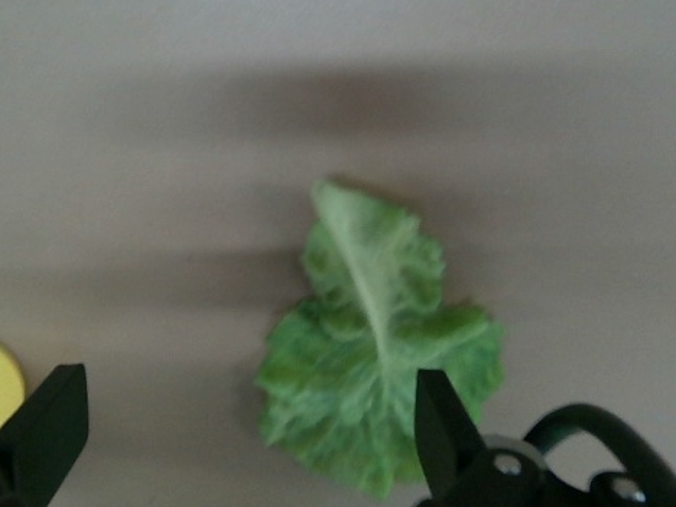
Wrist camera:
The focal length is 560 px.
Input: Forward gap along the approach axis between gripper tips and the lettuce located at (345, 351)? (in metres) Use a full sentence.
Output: In the gripper's forward direction, the gap from the tips to the lettuce located at (345, 351) measures 0.092m.
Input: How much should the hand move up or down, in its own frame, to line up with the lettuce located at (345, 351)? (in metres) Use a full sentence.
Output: The up/down move of the end effector in its own frame that lines it up with the lettuce located at (345, 351) is 0.032m down.
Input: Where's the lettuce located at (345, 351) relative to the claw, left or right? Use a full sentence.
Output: Compared with the jaws, the lettuce located at (345, 351) is off to the right.
